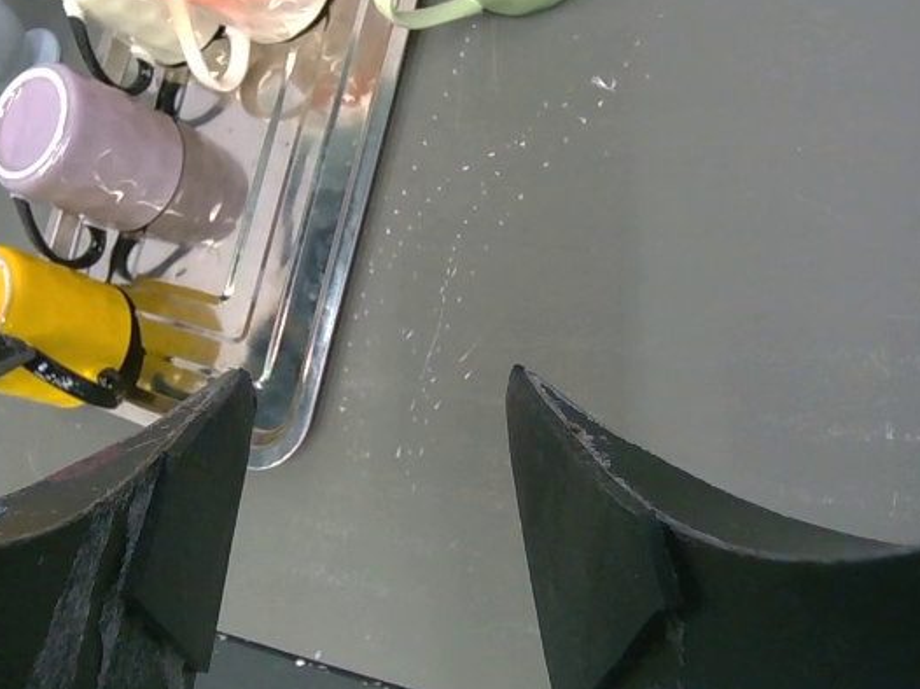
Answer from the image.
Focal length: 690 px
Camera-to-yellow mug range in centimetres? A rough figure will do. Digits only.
41
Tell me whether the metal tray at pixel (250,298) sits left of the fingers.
yes
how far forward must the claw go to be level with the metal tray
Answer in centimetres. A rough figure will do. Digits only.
19
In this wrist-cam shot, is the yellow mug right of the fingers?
no
